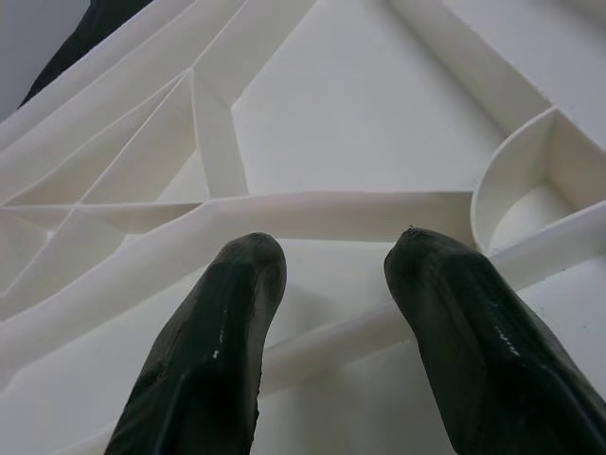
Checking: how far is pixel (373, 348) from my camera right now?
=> The depth is 0.106 m.
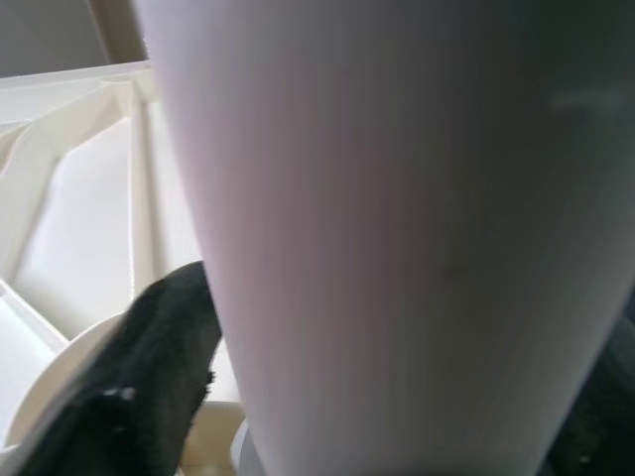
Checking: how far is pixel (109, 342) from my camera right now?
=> The depth is 0.060 m.
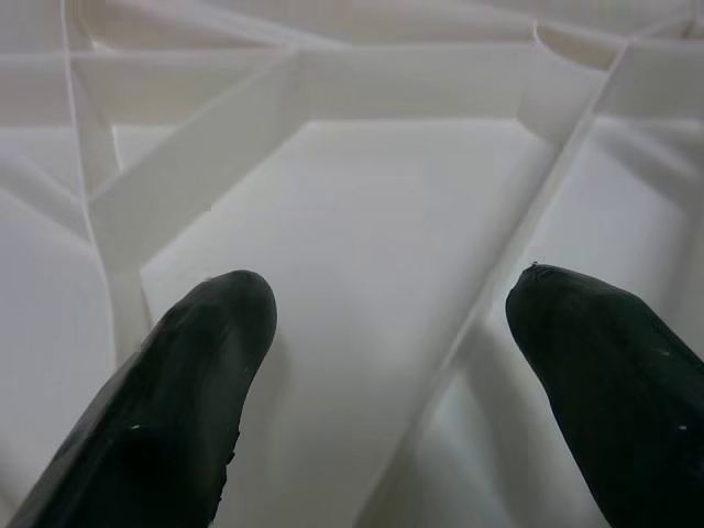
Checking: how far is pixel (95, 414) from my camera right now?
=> The depth is 0.058 m.
